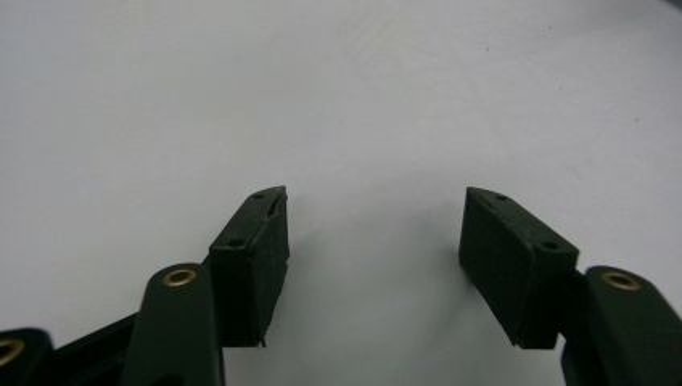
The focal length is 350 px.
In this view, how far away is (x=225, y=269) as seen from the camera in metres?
0.07

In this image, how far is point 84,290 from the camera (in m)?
0.13

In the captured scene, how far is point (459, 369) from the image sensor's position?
125mm

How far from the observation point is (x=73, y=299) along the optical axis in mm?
129

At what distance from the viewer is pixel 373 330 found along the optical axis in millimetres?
131

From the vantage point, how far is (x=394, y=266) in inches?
5.72
